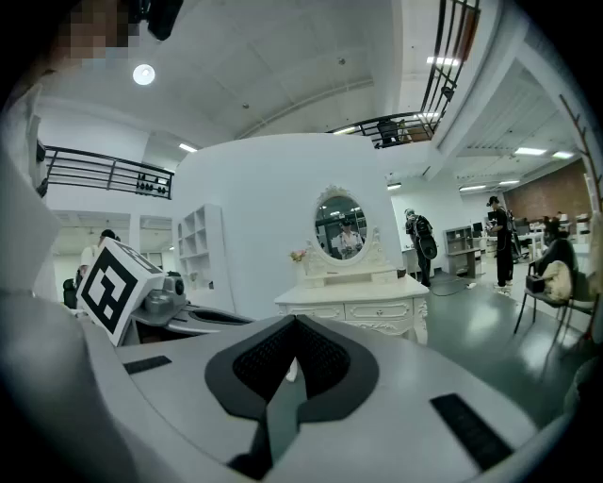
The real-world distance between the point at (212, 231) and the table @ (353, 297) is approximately 1.77 meters.
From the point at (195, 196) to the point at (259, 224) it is 1.61 meters.
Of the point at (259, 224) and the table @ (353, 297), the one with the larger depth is the point at (259, 224).
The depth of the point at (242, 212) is 1.64 meters.
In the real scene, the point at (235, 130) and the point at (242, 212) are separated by 3.84 meters, point to point.
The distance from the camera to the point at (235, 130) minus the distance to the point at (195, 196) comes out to 1.36 meters.
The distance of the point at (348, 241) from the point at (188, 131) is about 4.77 meters.
